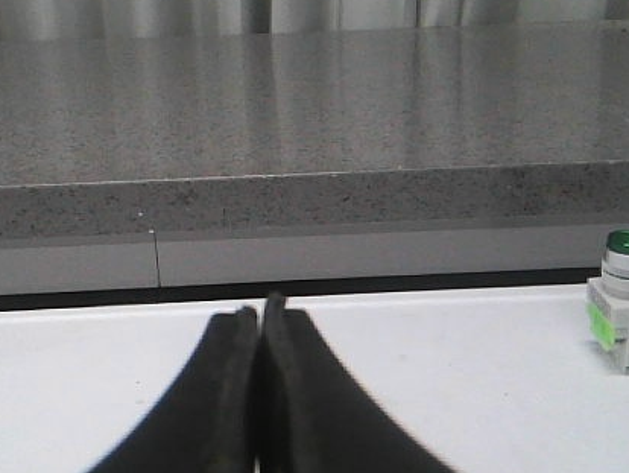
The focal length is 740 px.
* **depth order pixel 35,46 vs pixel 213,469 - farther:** Pixel 35,46
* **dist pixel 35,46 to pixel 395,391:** 33 inches
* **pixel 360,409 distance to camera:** 3 inches
